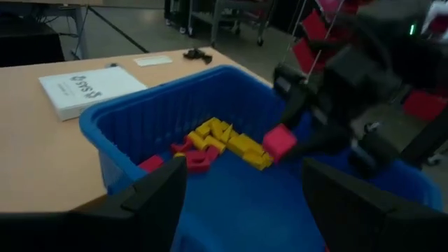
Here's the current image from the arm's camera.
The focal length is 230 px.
To reach the red block at pixel (278, 139), does the yellow block at pixel (199, 143) need to go left or right, judging by the image?
[A] right
[B] left
A
Is the width of the red block at pixel (278, 139) smaller than 50 mm?
[A] No
[B] Yes
B
Look at the red block at pixel (278, 139). Is the yellow block at pixel (199, 143) closer to the camera than that, or farther?
[A] farther
[B] closer
A
